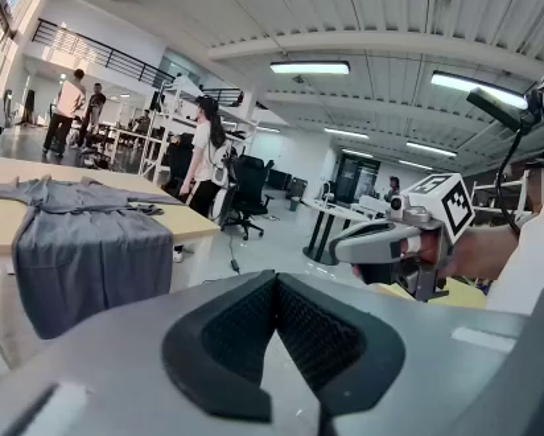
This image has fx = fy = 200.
The distance of the surface at <204, 13> from the surface at <441, 52> is about 298 cm.
The surface at <182, 31> sits deeper in the scene than the surface at <441, 52>, by 97 cm.
In this image, the depth of the surface at <118, 192> is roughly 85 cm.
From where the picture was taken, the surface at <204, 13> is about 174 cm away.
Out of the surface at <202, 118> and the surface at <395, 72>, the one further from the camera is the surface at <395, 72>.
The surface at <91, 122> appears at a camera distance of 272 cm.
Measured point to point, the surface at <91, 122> and the surface at <182, 31> are 244 cm apart.
